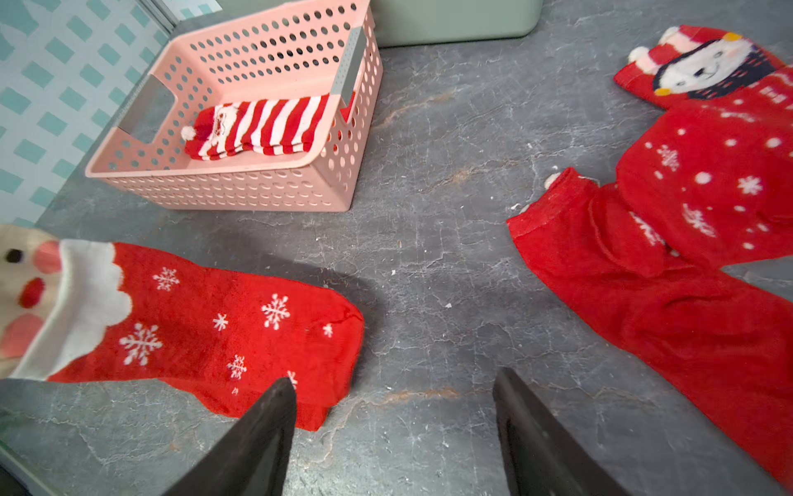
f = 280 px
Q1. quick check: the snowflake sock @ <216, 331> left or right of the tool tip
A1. Left.

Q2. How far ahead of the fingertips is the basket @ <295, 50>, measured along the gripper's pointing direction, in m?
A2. Approximately 0.358 m.

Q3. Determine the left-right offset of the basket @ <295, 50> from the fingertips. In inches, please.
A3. Left by 4.9 in.

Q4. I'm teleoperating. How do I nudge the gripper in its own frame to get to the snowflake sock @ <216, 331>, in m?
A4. Left by 0.142 m; down by 0.073 m; forward by 0.105 m.

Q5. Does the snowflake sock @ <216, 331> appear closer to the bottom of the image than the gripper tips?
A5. No.

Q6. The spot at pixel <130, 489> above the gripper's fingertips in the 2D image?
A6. No.

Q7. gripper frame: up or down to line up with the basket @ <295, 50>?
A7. Up.

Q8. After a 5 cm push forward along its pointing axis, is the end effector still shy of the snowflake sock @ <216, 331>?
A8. Yes.

